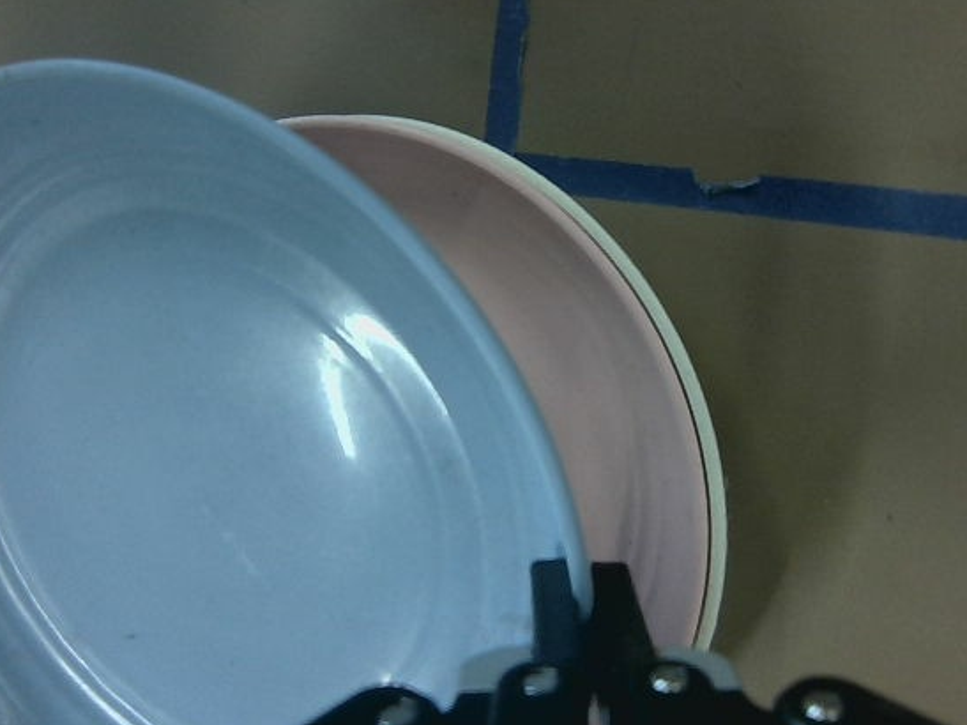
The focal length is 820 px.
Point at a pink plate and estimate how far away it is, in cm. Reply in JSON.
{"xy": [596, 349], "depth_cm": 20.5}
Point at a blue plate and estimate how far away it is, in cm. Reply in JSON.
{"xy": [258, 490], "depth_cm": 18.8}
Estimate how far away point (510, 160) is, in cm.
19.4
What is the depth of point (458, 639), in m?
0.178
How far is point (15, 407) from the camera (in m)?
0.205
